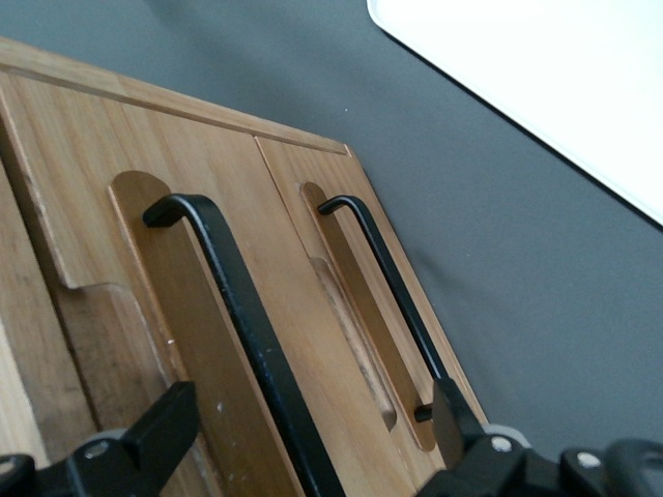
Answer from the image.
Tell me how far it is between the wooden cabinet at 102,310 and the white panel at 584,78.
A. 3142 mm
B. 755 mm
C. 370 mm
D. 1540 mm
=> C. 370 mm
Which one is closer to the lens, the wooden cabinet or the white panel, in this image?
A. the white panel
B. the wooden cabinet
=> B. the wooden cabinet
